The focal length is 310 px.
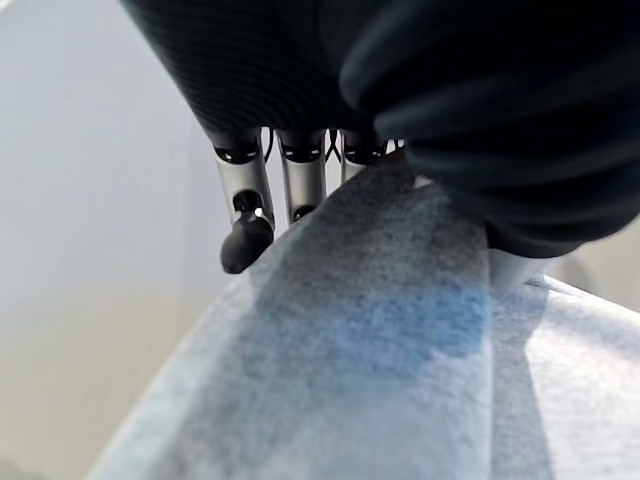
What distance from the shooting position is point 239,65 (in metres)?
0.069

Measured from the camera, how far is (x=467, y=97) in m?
0.055

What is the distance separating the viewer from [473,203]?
0.076m

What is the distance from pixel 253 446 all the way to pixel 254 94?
3.26 inches

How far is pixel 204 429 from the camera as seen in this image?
7.3 centimetres

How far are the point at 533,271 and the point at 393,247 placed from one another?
49 millimetres

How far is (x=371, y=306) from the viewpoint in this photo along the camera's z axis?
89mm

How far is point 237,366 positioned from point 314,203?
9.0 cm

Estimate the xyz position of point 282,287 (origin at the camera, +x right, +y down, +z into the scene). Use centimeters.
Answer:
(-1.4, 0.9, 9.5)

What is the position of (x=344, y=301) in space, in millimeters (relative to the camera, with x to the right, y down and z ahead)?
(5, 13, 91)

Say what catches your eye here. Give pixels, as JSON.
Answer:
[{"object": "cloth", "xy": [380, 339]}]

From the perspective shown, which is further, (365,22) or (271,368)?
(271,368)

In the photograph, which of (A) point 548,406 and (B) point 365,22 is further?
(A) point 548,406

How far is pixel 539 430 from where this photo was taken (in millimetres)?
129

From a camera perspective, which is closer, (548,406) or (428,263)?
(428,263)

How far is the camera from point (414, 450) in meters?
0.068

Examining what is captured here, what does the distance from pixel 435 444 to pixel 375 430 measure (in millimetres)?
13

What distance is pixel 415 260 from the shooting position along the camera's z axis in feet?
0.316
